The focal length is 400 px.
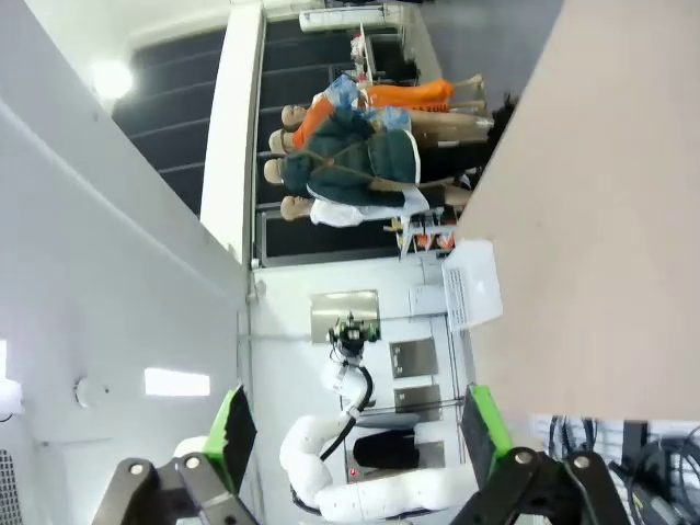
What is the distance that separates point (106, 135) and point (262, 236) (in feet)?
9.226

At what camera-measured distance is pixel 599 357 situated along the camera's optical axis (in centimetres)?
50.0

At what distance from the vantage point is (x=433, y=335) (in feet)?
13.461

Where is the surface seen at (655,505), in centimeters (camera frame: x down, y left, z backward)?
(38.4, -49.2, -40.8)

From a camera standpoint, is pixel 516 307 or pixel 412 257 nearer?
pixel 516 307

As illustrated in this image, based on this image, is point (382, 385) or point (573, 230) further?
point (382, 385)

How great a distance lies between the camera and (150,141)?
4.619m

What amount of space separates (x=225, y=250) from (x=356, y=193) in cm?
201.2

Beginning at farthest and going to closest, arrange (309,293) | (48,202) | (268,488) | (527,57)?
(309,293) > (268,488) > (527,57) > (48,202)

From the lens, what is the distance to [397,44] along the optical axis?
18.380ft

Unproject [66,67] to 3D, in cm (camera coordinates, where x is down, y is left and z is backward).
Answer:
(-95.7, 136.7, -140.2)

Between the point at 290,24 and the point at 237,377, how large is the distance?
5615 millimetres

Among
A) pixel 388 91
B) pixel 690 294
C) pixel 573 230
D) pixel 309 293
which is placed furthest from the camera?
pixel 309 293

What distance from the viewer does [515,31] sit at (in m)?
2.162

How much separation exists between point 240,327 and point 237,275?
542mm

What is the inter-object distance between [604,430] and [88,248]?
2.183 m

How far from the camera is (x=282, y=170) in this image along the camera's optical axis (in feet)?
7.065

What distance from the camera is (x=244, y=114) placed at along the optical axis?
475.0 cm

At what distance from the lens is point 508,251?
0.851 meters

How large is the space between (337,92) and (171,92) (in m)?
3.796

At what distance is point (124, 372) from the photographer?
1.910m

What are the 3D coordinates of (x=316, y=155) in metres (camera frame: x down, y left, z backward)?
(-0.611, 0.193, -2.202)

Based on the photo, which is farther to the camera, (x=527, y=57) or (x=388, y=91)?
(x=388, y=91)
